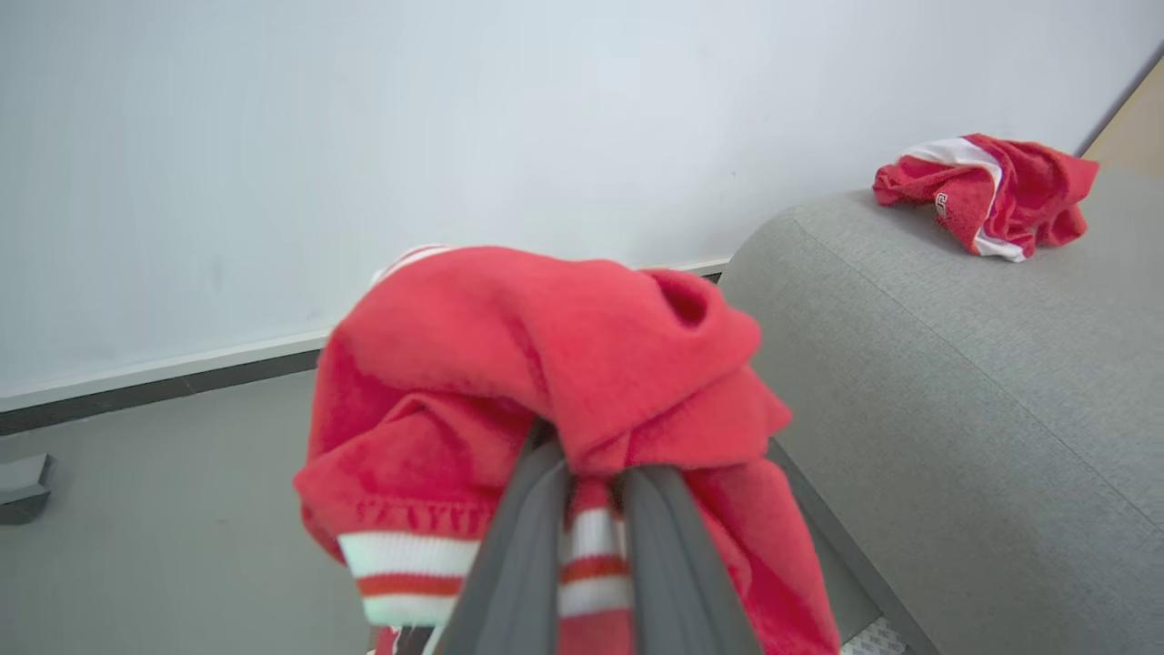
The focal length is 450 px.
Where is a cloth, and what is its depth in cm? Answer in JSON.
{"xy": [1004, 187], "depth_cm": 41.9}
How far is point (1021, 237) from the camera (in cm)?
42.2
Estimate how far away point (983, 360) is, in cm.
37.4
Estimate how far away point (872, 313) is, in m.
0.438
